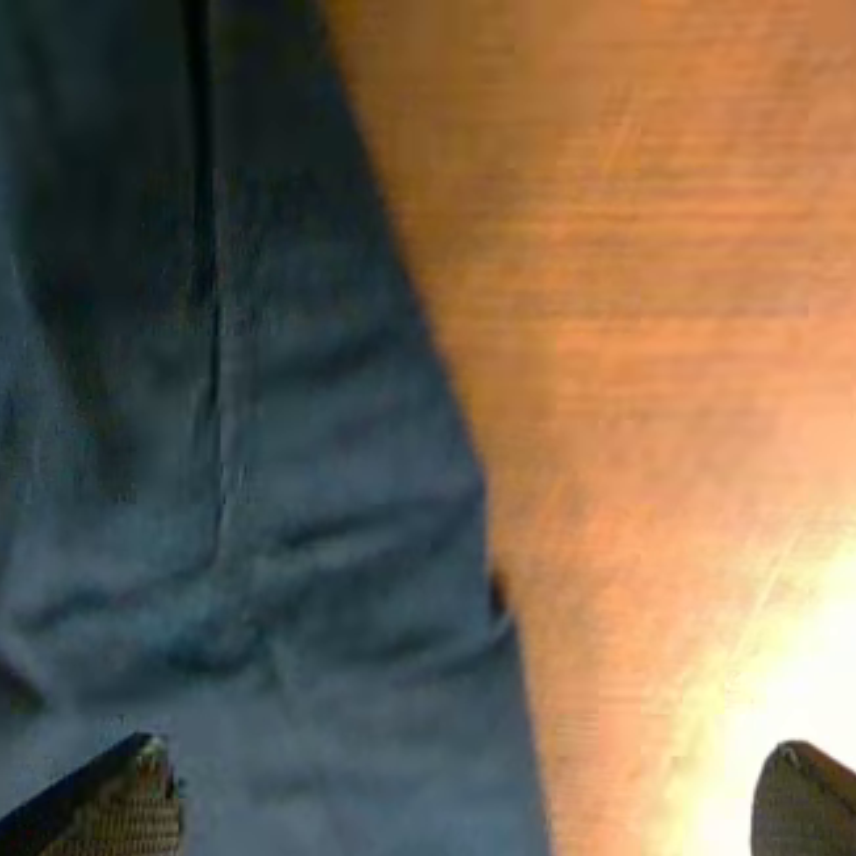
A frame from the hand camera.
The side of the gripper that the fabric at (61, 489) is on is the left.
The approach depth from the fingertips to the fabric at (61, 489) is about 9.1cm.
